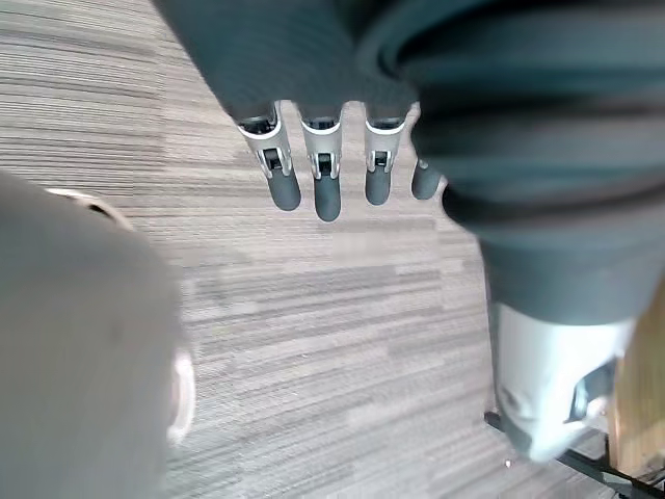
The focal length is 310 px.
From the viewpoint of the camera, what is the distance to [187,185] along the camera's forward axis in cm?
50.8

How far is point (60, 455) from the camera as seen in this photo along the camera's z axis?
0.312 feet

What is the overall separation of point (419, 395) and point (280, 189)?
0.679 m

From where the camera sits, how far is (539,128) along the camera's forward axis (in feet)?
0.148

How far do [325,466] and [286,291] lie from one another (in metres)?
0.343

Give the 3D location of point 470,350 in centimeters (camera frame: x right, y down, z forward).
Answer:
(32.0, 23.2, 78.1)

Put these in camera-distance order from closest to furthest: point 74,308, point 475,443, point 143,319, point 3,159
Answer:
point 74,308, point 143,319, point 3,159, point 475,443

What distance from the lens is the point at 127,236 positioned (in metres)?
0.215

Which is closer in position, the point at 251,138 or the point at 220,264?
the point at 251,138

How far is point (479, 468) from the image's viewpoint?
2.558 ft

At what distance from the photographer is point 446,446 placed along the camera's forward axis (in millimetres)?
735

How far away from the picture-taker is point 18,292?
0.308 ft

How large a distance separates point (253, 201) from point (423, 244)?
394 mm

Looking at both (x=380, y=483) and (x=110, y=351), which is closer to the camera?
(x=110, y=351)

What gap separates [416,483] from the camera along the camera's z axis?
27.21 inches

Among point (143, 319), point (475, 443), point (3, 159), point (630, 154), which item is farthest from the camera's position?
point (475, 443)

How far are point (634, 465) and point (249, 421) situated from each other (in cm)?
68.1

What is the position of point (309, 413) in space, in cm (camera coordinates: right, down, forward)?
(-6.0, 29.1, 58.8)

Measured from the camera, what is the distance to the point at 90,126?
45.4 cm

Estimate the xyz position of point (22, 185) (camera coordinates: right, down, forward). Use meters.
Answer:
(-0.133, -0.030, 0.130)

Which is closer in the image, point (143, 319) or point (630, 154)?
point (630, 154)

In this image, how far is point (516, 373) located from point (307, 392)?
573 mm

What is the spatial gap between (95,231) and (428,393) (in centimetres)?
72.5
